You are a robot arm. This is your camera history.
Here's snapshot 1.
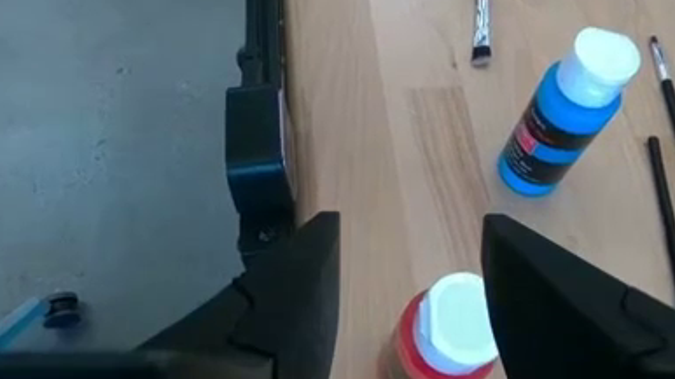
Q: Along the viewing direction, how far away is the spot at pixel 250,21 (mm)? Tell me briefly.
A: 342 millimeters, roughly.
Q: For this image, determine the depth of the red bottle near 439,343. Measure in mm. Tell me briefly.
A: Depth: 163 millimeters.
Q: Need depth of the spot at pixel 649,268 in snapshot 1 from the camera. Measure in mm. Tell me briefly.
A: It's about 281 millimeters away.
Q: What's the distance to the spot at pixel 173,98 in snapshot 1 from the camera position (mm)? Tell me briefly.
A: About 1331 millimeters from the camera.
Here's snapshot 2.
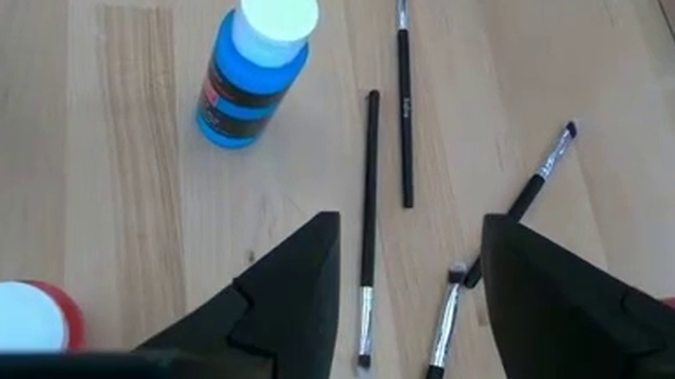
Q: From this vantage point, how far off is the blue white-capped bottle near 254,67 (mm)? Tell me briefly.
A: I'd say 203 millimeters.
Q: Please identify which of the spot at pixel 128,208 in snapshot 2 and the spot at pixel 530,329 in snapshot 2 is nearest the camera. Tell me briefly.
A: The spot at pixel 530,329 in snapshot 2, it seems.
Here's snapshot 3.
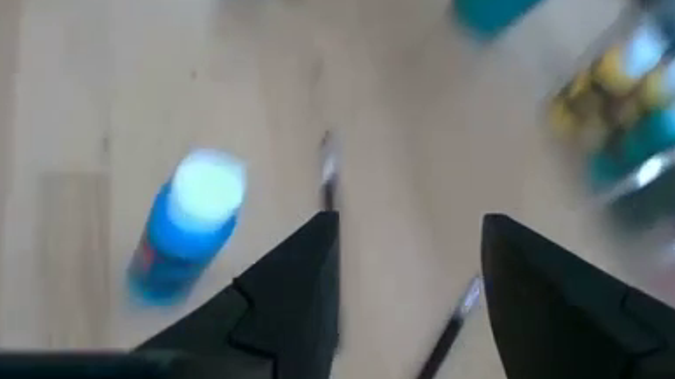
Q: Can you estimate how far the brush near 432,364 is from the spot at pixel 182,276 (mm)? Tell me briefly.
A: They're about 152 millimeters apart.
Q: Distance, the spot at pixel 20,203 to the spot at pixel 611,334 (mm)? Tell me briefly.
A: That's roughly 287 millimeters.
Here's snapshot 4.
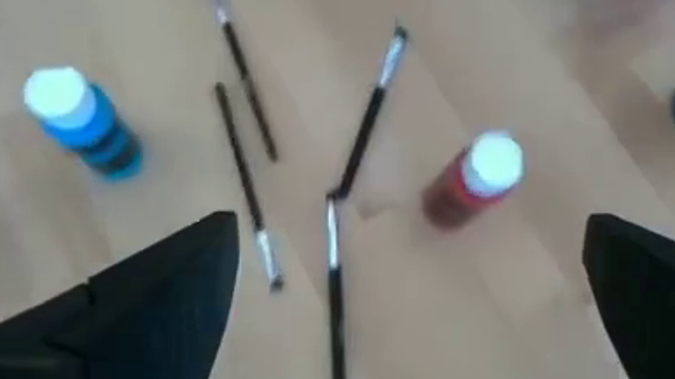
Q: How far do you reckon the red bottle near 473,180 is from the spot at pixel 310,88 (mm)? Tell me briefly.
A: Just about 149 millimeters.
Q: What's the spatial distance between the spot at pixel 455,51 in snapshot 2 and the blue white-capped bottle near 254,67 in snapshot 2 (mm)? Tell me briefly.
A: Straight line: 170 millimeters.
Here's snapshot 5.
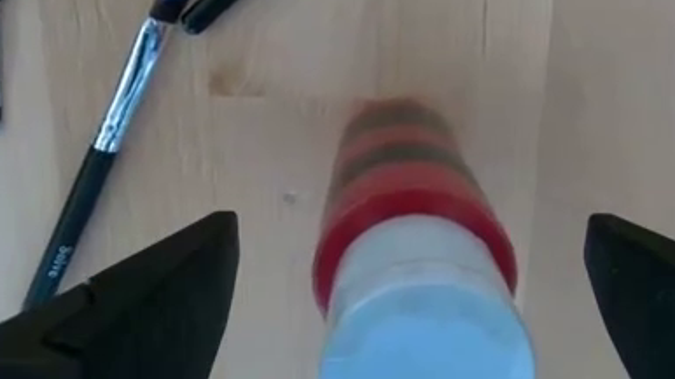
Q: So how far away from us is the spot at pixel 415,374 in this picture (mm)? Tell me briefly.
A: About 70 millimeters.
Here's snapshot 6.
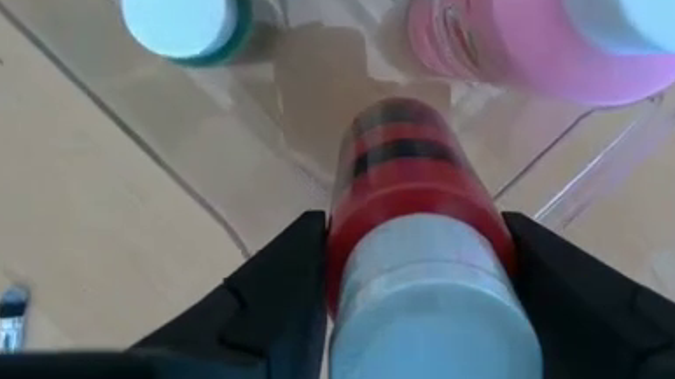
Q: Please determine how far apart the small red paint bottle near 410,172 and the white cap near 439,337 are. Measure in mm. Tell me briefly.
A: Looks like 36 millimeters.
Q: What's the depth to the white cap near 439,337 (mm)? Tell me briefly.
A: The white cap near 439,337 sits about 69 millimeters away.
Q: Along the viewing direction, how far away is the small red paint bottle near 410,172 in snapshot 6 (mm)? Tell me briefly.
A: About 99 millimeters.
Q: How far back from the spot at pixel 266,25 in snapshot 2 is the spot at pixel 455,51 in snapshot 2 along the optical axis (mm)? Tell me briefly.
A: 151 millimeters, approximately.
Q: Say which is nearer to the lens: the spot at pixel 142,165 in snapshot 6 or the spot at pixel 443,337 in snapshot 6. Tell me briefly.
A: Looks like the spot at pixel 443,337 in snapshot 6.
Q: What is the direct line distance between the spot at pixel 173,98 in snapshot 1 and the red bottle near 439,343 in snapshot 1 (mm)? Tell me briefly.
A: Best guess: 1264 millimeters.
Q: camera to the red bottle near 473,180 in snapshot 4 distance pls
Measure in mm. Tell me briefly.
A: I'd say 282 millimeters.
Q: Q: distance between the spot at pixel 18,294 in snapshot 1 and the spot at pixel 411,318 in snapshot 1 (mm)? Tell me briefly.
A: That's roughly 1143 millimeters.
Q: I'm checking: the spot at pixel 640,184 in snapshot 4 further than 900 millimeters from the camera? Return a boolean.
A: false
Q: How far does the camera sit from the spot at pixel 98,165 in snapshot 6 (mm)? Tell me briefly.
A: About 258 millimeters from the camera.
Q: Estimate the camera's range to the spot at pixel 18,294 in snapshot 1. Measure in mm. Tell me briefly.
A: The depth is 1125 millimeters.
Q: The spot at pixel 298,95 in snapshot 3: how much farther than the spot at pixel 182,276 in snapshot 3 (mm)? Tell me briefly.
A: The spot at pixel 298,95 in snapshot 3 is farther by 122 millimeters.
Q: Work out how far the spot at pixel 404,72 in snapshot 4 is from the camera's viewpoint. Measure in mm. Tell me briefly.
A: 393 millimeters or so.
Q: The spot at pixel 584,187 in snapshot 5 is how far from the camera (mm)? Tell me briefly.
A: 163 millimeters.
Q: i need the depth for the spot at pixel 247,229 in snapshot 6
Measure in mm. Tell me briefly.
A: I'd say 266 millimeters.
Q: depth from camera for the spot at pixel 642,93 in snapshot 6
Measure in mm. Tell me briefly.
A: Estimated at 115 millimeters.
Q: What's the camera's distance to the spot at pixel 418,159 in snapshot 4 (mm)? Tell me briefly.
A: Close to 378 millimeters.
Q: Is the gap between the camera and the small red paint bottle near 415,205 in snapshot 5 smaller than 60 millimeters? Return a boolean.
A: false
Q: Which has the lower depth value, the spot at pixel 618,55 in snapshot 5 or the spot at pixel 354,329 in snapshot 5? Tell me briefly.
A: The spot at pixel 354,329 in snapshot 5, by the look of it.
